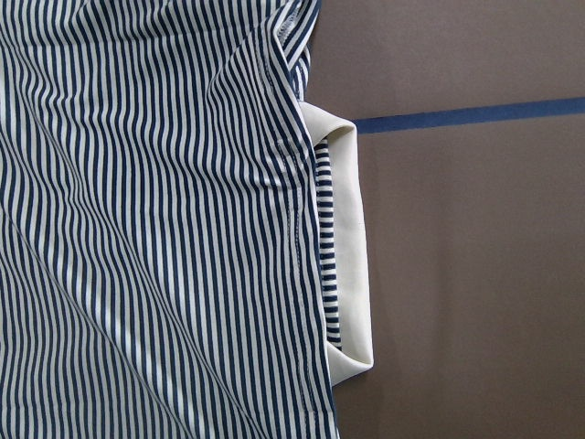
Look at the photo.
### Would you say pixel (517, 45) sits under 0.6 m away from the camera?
yes

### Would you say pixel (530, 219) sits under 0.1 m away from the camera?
no

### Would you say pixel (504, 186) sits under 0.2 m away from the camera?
no

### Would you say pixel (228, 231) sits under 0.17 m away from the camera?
no

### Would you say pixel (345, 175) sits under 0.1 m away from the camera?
no

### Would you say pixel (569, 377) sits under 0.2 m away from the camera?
no

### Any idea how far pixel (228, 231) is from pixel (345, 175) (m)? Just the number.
0.085

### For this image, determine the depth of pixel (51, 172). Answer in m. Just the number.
0.296

